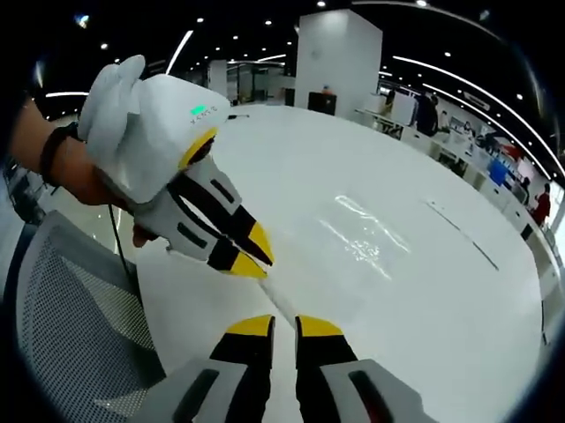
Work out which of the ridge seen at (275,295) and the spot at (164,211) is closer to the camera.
the spot at (164,211)
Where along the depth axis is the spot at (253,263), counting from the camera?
17.4 centimeters
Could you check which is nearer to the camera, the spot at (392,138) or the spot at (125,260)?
the spot at (125,260)
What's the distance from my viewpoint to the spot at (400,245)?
26.2 centimeters
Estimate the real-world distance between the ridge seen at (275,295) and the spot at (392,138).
109.0 centimeters
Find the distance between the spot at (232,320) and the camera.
17.3 centimeters
